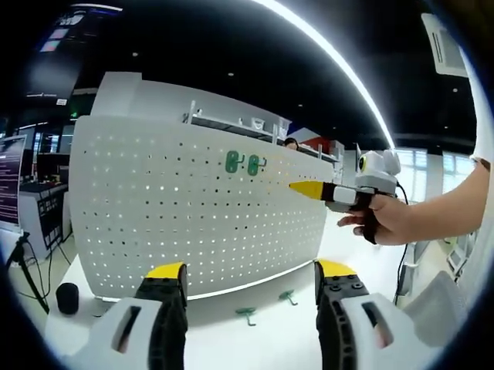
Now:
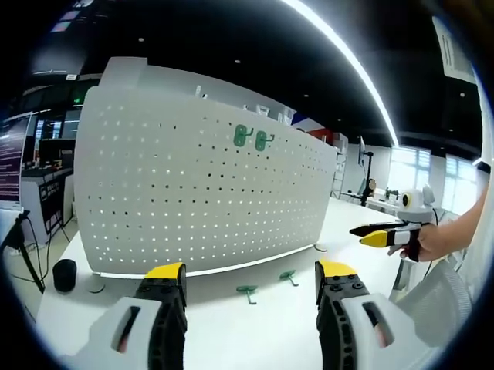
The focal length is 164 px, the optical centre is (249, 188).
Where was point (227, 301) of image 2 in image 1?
[227, 323]
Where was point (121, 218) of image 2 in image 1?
[119, 246]
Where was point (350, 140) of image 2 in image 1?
[347, 147]
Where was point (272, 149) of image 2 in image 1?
[265, 172]
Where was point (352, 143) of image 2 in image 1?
[348, 149]
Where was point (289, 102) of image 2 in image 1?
[283, 112]
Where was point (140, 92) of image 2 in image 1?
[129, 121]
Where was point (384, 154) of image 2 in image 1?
hidden
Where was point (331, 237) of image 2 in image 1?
[330, 251]
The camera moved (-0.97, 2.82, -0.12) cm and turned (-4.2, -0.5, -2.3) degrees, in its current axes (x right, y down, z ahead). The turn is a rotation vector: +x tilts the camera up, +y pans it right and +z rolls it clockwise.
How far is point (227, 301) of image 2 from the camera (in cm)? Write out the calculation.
Match in image 1: (227, 323)
Lens distortion: too large to triangulate
Depth by eye ≈ 26.1 cm
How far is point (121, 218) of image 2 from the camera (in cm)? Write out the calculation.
Match in image 1: (119, 246)
Lens distortion: too large to triangulate
Depth by eye ≈ 22.1 cm
